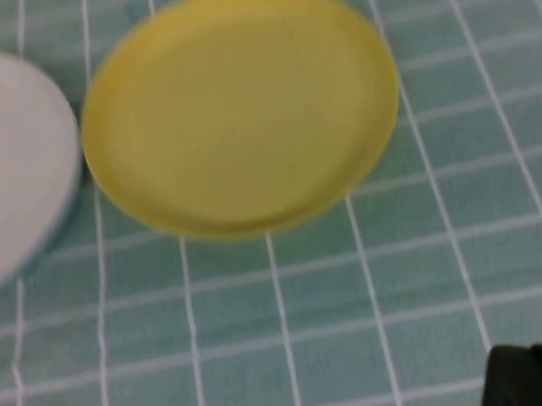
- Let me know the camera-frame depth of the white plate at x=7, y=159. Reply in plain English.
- It's 0.387 m away.
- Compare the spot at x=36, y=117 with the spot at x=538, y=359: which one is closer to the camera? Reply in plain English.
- The spot at x=538, y=359 is nearer the lens.
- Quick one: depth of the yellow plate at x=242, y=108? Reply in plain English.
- Close to 0.380 m.
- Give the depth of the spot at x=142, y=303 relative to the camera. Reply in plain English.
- Estimated at 0.334 m.
